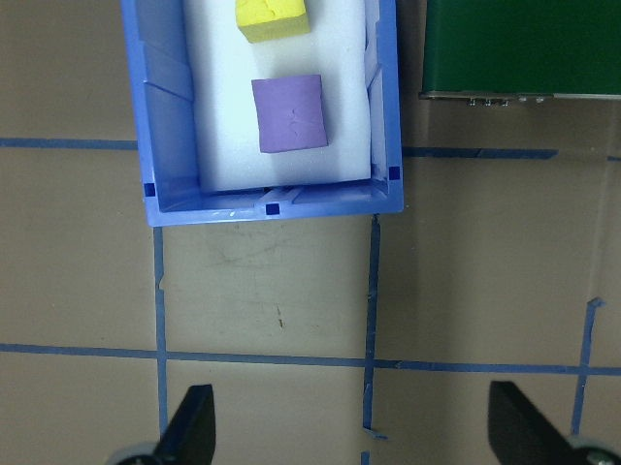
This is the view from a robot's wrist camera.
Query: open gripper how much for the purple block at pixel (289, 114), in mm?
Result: around 56 mm
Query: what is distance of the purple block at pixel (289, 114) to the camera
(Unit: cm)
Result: around 38 cm
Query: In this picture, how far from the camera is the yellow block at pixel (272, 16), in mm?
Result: around 372 mm
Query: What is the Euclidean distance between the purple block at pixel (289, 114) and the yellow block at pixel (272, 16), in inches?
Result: around 3 in
